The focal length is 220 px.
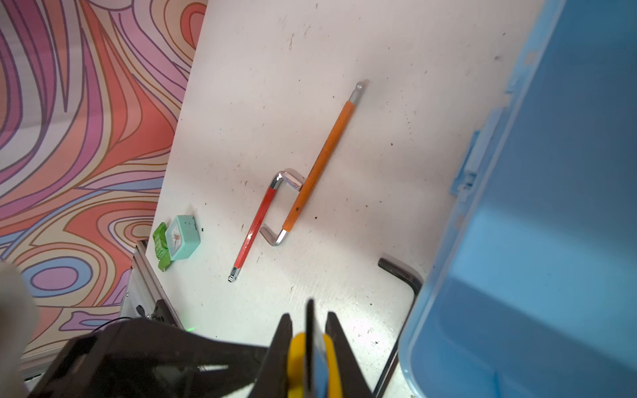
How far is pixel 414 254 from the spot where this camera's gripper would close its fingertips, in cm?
14.0

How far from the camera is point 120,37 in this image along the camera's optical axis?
455 millimetres

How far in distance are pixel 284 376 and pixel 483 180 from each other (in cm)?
12.2

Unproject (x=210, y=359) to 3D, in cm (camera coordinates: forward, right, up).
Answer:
(11.3, -4.8, -7.6)

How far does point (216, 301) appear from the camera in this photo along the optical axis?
1.199 feet

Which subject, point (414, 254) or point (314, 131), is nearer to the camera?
point (414, 254)

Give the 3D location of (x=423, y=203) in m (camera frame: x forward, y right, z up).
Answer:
(0.195, 0.103, -0.004)

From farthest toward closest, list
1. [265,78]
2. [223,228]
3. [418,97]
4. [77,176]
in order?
[77,176] > [223,228] > [265,78] > [418,97]

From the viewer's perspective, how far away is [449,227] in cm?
12.2

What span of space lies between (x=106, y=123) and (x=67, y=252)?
0.975 ft

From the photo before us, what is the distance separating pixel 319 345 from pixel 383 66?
9.63 inches

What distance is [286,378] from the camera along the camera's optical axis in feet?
0.204

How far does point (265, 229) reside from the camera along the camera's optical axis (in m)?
0.308

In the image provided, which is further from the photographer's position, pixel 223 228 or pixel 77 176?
pixel 77 176

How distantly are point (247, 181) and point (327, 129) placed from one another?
0.151 m

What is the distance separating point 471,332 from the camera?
16.5 centimetres

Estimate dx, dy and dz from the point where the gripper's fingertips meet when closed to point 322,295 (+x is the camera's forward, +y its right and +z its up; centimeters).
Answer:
(15.2, 1.9, -5.0)

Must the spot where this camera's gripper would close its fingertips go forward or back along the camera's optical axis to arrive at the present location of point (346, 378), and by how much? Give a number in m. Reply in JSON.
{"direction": "back", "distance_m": 0.033}

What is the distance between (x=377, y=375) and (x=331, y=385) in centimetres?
18.9

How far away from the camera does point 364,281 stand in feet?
0.721

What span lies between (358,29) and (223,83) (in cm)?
27.0

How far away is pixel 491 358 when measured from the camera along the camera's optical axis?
0.157 m

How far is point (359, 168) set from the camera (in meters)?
0.234

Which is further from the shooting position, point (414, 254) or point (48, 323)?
point (48, 323)

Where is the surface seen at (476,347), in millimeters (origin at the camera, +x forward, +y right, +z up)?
(162, 125, -101)

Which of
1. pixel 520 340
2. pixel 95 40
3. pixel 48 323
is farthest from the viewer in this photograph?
pixel 48 323

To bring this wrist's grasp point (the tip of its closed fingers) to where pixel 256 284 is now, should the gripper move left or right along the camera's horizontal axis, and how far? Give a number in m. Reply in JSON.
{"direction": "left", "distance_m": 0.068}
